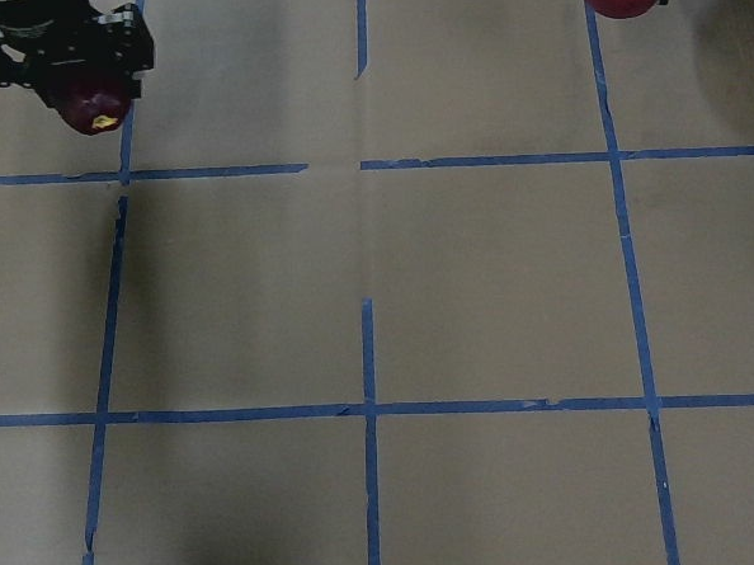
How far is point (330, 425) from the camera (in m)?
0.780
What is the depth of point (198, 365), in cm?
80.7
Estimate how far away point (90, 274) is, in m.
0.852
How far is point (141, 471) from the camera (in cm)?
77.3
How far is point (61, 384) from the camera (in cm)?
80.7
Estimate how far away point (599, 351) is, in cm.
79.7
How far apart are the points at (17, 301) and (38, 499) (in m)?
0.183
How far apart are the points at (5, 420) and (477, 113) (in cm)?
53.5
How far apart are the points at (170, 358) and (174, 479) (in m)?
0.106
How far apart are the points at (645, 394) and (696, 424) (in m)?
0.048
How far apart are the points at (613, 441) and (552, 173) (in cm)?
25.5
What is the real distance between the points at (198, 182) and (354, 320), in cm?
21.2
